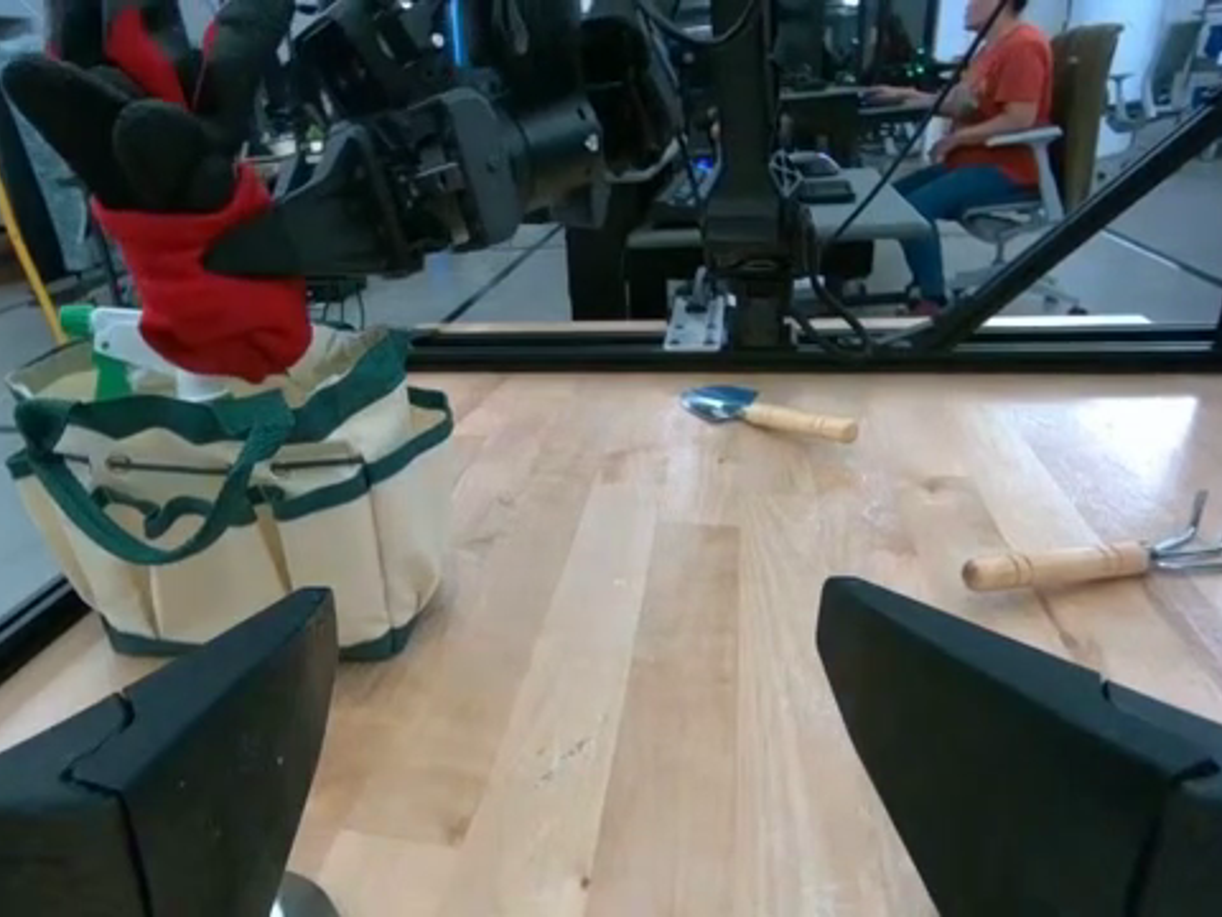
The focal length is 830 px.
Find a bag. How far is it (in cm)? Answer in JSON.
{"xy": [215, 505], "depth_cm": 31.4}
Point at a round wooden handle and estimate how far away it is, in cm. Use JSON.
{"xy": [1080, 564], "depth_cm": 39.4}
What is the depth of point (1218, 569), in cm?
39.9
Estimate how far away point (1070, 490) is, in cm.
48.3
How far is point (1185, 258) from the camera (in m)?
3.424
